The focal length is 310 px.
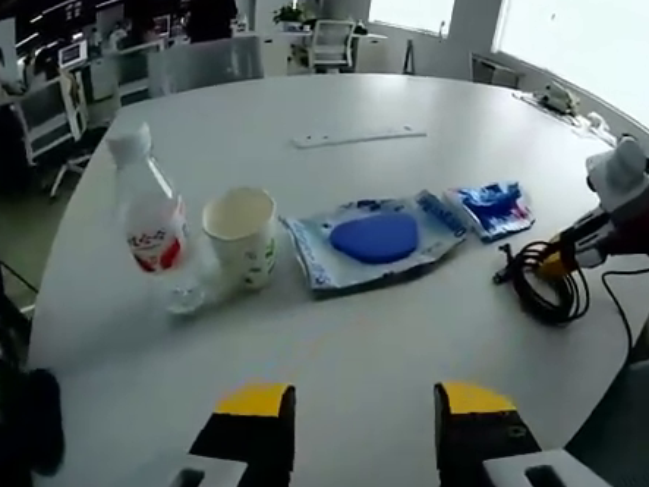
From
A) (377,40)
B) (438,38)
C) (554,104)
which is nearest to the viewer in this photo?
(554,104)

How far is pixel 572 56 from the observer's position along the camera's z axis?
1538mm

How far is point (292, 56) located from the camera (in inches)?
125.35

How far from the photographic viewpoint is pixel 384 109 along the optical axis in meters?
0.739

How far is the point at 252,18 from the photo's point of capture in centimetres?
454.4

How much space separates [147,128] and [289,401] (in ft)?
0.639

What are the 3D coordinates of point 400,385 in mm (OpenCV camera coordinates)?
(60, 117, 230)

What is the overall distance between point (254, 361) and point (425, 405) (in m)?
0.146

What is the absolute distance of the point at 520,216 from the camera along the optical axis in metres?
0.409

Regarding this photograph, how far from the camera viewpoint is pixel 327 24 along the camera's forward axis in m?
2.652

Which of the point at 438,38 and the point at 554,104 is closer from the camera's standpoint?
the point at 554,104

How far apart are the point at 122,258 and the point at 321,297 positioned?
0.253 m

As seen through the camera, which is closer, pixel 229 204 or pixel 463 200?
pixel 229 204

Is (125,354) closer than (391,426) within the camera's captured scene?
No

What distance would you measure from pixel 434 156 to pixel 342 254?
33.2cm

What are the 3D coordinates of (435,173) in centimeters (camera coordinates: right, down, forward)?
(18.7, -12.0, 49.5)

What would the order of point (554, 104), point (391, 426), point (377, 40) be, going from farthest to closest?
point (377, 40), point (554, 104), point (391, 426)

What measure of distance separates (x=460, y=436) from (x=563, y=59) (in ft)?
9.510

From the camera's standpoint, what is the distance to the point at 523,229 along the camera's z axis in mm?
393

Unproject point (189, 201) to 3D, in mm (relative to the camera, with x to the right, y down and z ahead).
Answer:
(-193, -59, 410)

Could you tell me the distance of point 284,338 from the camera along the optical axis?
0.862 ft

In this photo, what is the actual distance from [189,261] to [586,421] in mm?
399

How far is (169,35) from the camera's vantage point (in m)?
2.376
